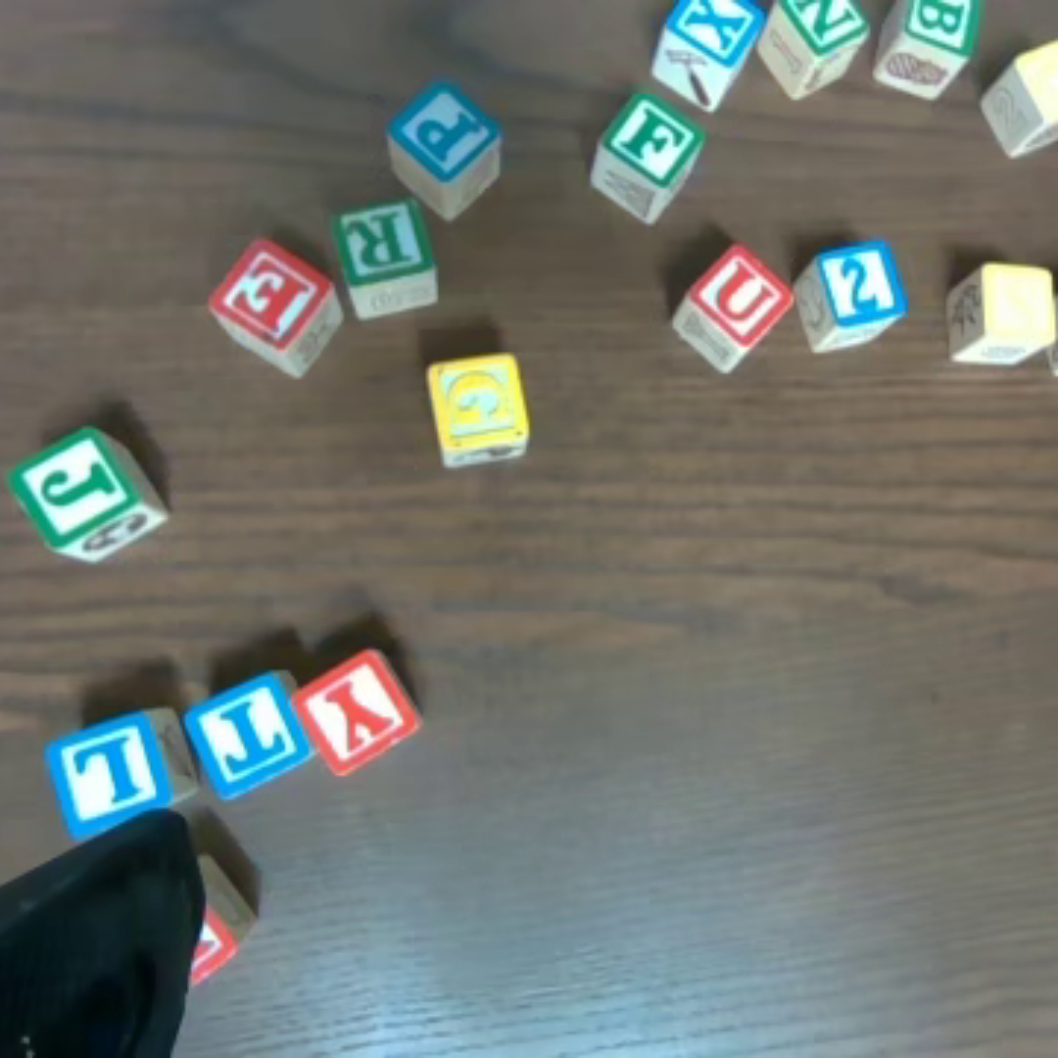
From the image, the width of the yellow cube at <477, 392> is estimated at 3.0 cm.
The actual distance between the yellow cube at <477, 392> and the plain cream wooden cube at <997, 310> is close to 20.0 cm.
